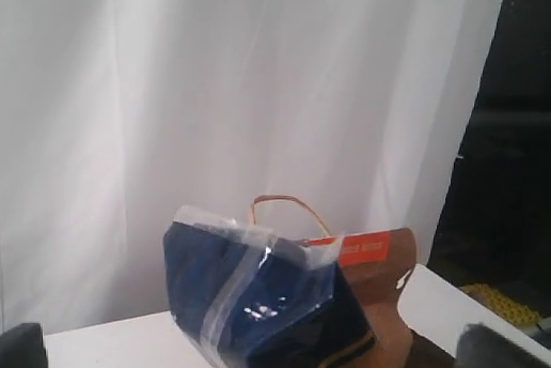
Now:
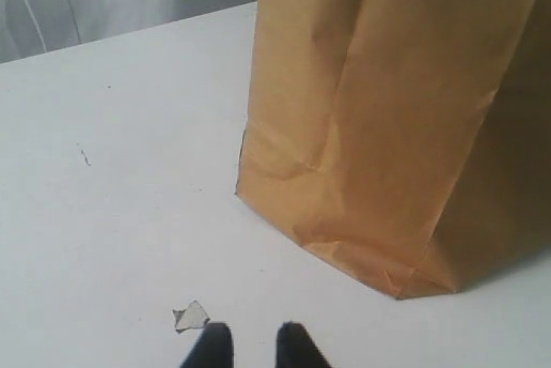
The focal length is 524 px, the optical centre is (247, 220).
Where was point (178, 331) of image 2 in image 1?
out of view
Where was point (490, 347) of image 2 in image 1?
out of view
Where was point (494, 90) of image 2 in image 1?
out of view
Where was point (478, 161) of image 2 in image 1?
out of view
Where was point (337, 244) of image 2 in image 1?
out of view
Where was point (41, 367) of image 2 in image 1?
out of view
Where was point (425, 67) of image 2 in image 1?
out of view
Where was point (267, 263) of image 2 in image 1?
out of view
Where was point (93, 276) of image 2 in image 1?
out of view
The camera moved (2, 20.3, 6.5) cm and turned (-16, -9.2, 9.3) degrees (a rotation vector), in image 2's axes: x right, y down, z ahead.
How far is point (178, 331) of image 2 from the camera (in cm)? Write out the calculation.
In image 1: out of view, so can't triangulate
Depth by eye ≈ 30.0 cm
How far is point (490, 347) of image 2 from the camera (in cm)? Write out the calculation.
In image 1: out of view, so can't triangulate
Depth by eye ≈ 27.7 cm
